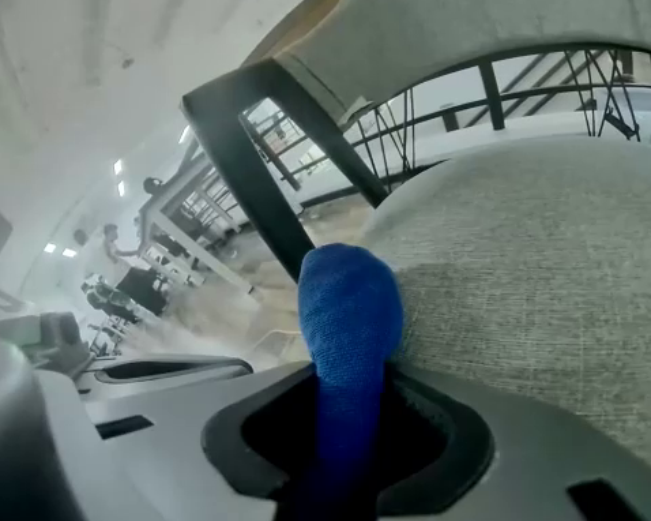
Which of the blue cloth at [347, 307] or the spot at [473, 142] is the shorter distance from the camera?
the blue cloth at [347, 307]
Which of the spot at [164, 268] or the spot at [515, 209] is the shorter distance from the camera?
the spot at [515, 209]
Which of the spot at [322, 111] or the spot at [173, 235] is the shorter distance from the camera?
the spot at [322, 111]
Which of the spot at [481, 100] or the spot at [426, 332] is the shorter distance from the camera?
the spot at [426, 332]
